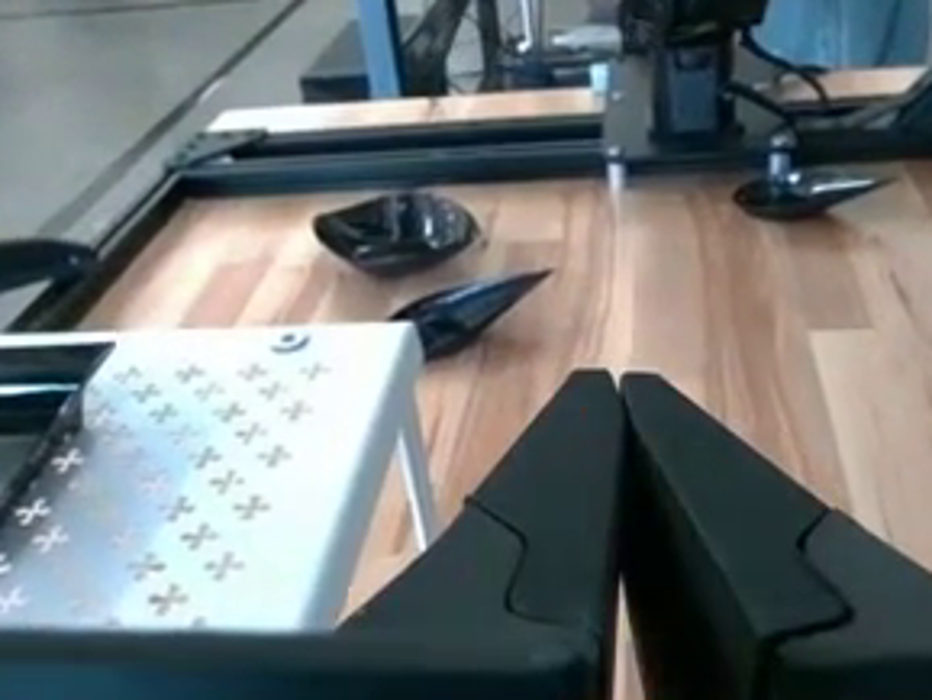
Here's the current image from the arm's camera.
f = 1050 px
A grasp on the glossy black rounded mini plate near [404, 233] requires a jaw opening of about 8.8 centimetres.
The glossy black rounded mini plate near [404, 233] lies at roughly 65.3 centimetres from the camera.
